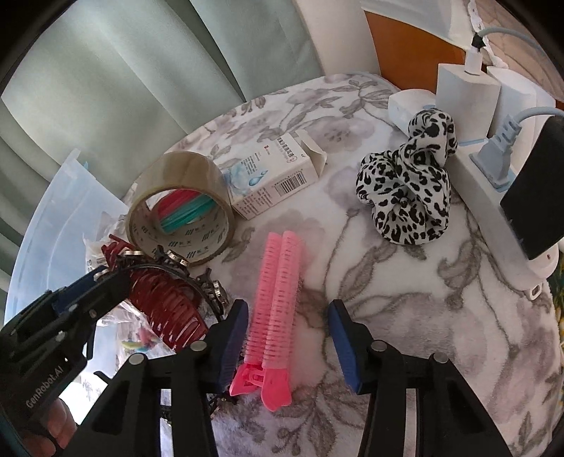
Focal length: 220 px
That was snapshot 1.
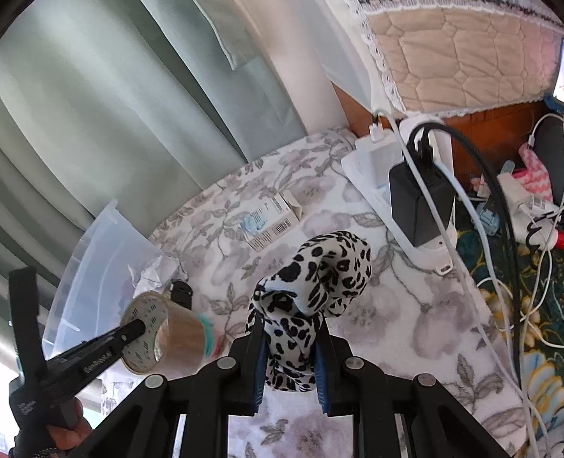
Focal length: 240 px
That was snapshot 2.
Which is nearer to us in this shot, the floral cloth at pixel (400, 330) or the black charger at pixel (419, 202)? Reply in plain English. Comparing the floral cloth at pixel (400, 330) with the black charger at pixel (419, 202), the nearer to the camera is the black charger.
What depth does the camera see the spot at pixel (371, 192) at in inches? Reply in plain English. Looking through the camera, the spot at pixel (371, 192) is about 10 inches away.
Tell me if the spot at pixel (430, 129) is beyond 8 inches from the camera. no
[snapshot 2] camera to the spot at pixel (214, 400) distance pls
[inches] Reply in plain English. Along the camera's viewing axis, the spot at pixel (214, 400) is 2 inches out.
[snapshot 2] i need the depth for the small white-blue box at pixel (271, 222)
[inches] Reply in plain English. The distance from the camera to the small white-blue box at pixel (271, 222) comes out to 12 inches.
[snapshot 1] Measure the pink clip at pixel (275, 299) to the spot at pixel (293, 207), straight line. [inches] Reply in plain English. The straight-line distance between the pink clip at pixel (275, 299) and the spot at pixel (293, 207) is 3 inches.
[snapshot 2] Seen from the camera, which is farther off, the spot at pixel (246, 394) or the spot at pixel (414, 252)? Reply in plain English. Given the spot at pixel (246, 394) and the spot at pixel (414, 252), the farther one from the lens is the spot at pixel (414, 252).
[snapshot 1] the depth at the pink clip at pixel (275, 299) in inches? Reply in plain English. The picture puts the pink clip at pixel (275, 299) at a depth of 5 inches.
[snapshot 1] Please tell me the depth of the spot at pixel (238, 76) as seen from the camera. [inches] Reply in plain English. The depth of the spot at pixel (238, 76) is 9 inches.
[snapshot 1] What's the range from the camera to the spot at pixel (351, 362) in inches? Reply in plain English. Looking through the camera, the spot at pixel (351, 362) is about 3 inches away.
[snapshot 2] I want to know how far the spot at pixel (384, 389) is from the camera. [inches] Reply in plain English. In camera coordinates, the spot at pixel (384, 389) has a depth of 2 inches.
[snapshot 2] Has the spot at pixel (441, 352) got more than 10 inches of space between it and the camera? no
